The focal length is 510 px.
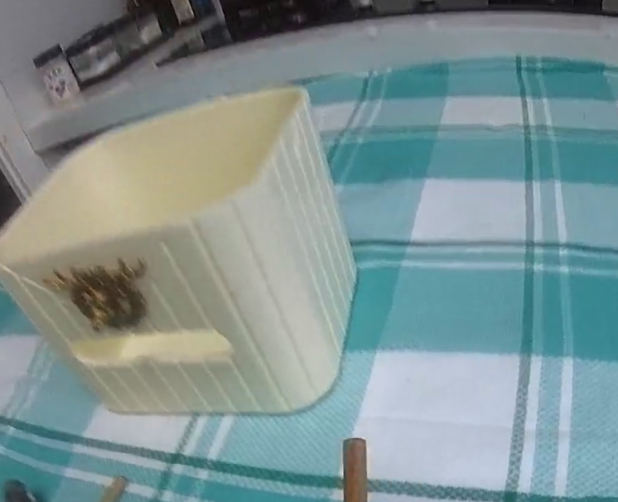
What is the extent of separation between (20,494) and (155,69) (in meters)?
0.681

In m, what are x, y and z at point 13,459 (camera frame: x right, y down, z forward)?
(-0.200, 0.122, 0.276)

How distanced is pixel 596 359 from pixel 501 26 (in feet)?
1.438

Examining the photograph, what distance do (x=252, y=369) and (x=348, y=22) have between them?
0.565m

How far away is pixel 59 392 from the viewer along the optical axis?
31.1 centimetres

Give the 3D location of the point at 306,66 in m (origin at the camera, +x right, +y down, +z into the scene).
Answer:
(-0.006, -0.232, 0.608)

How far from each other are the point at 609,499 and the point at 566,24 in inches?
20.94

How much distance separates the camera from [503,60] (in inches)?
20.60

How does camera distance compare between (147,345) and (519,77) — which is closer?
(147,345)

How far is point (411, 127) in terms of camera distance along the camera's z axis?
459 millimetres

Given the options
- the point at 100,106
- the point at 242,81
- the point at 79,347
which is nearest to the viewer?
the point at 79,347

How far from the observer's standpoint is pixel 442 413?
22.2 cm

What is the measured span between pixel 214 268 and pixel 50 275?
0.080 meters

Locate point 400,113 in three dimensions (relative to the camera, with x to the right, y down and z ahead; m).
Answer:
(0.087, -0.140, 0.490)

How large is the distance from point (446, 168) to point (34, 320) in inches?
12.07

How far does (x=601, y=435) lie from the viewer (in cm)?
18.8

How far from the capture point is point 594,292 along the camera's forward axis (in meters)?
0.254

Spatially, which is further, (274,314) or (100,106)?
(100,106)

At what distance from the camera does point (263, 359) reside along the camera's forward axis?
0.220 meters

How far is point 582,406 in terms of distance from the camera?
20.2 centimetres

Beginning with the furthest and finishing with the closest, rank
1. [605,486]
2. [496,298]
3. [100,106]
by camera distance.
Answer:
1. [100,106]
2. [496,298]
3. [605,486]

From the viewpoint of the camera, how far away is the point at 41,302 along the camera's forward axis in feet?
0.722

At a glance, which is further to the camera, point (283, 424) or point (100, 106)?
point (100, 106)
